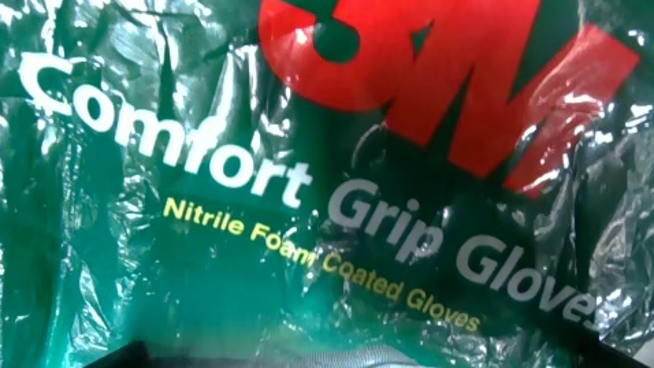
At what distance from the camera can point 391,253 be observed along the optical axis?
8.4 centimetres

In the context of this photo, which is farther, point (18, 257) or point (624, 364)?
point (18, 257)

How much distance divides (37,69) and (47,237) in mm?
33

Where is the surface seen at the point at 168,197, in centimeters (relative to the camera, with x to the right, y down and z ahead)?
(-2.9, 0.3, 8.6)

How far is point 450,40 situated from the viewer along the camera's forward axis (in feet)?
0.246

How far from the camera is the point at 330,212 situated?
84 millimetres

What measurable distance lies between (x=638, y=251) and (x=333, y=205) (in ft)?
0.199

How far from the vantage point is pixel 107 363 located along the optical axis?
0.276ft

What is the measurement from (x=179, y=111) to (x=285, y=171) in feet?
0.070

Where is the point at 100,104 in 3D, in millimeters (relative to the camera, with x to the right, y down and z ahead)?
(-40, -14, 85)

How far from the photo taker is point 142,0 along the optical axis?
80 millimetres

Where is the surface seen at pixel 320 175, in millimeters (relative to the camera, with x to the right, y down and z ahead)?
(-1, -1, 83)

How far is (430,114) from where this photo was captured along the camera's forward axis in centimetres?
7.8

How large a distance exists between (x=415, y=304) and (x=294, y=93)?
0.047 metres

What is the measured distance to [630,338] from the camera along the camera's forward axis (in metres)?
0.085

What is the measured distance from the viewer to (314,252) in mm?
86

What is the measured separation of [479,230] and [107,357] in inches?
2.93

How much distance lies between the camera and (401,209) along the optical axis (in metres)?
0.082

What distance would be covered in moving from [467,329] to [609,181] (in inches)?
1.57
